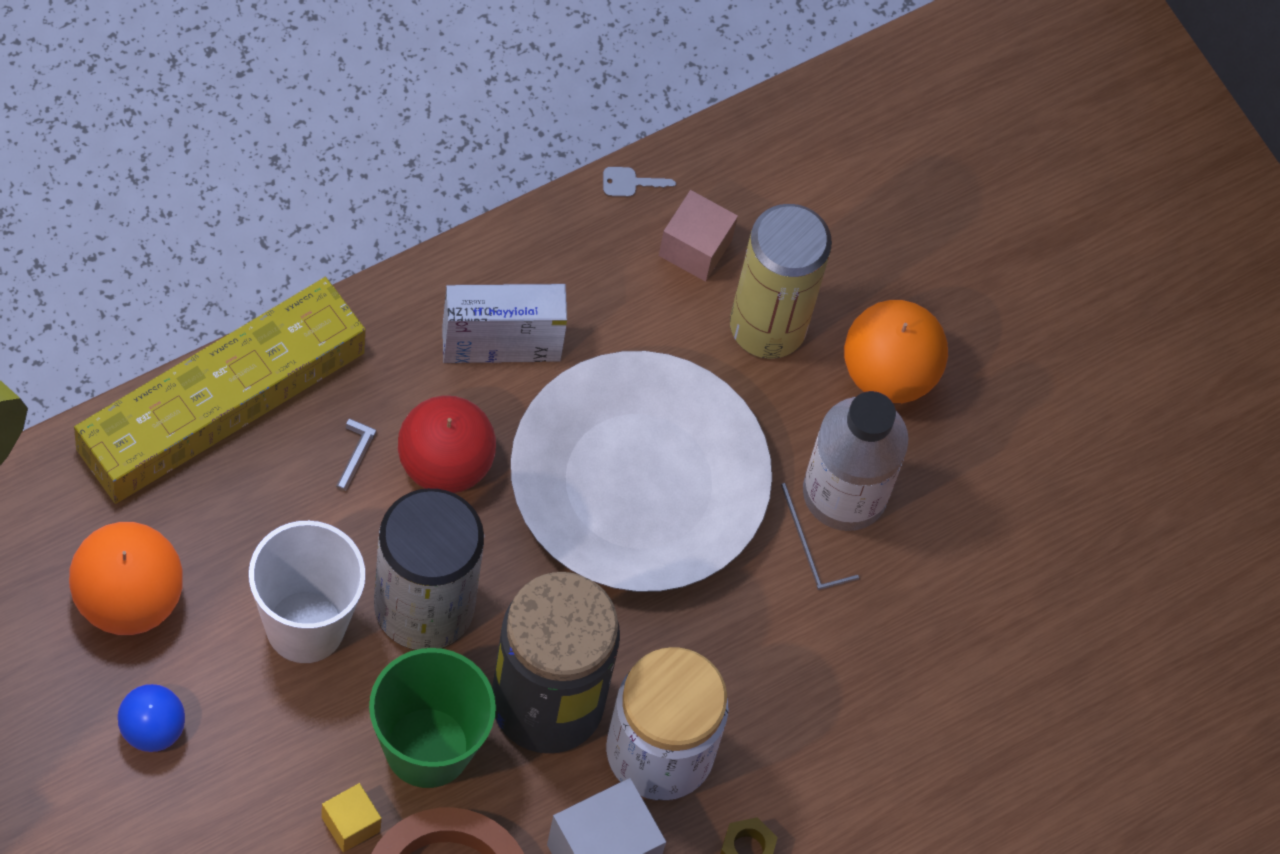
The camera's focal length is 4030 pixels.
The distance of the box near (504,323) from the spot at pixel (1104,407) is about 0.42 meters.
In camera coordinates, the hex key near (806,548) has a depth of 2.67 meters.
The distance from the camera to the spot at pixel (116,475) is 2.61 meters.
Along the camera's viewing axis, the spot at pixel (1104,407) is 2.74 meters out.
